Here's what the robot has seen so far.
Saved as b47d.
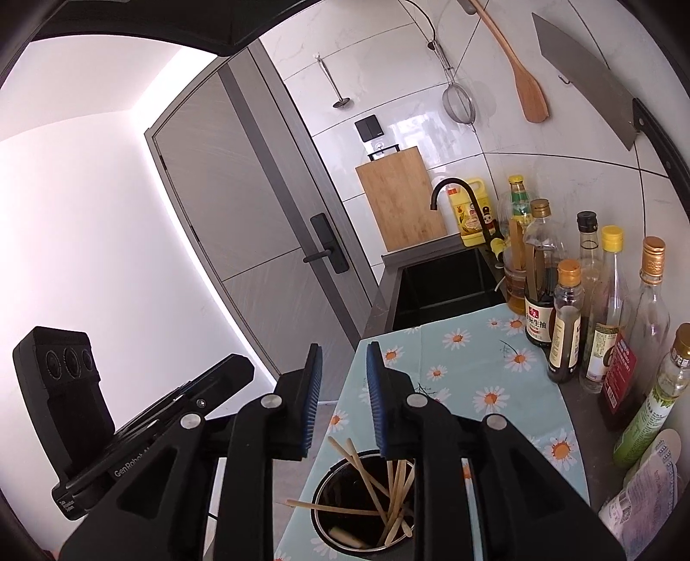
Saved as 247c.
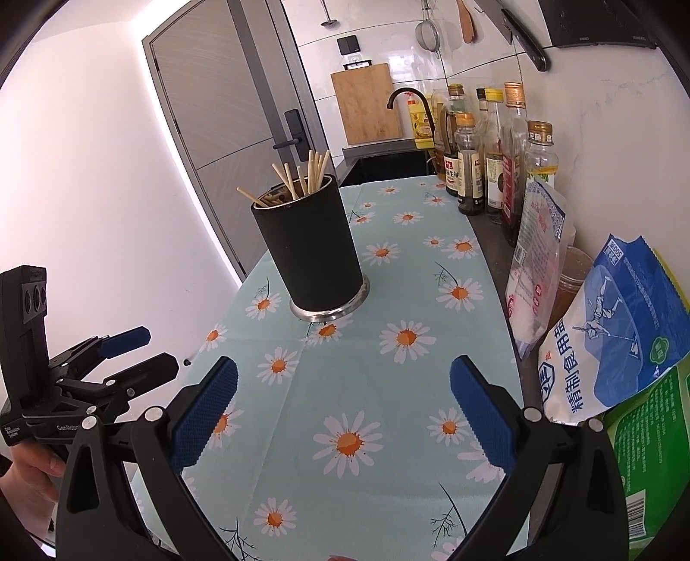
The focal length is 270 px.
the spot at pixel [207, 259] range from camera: 1.63 m
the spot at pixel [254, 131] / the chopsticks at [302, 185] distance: 1.15 m
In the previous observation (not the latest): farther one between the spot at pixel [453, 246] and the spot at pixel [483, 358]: the spot at pixel [453, 246]
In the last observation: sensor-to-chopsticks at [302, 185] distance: 0.33 m
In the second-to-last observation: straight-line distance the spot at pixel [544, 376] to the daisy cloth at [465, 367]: 0.16 m
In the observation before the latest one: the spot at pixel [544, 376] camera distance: 0.32 m
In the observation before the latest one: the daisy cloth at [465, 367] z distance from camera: 0.44 m
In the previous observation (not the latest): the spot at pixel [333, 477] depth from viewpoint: 0.20 m
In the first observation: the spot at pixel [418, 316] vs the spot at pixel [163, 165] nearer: the spot at pixel [418, 316]
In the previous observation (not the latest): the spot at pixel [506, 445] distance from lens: 0.06 m
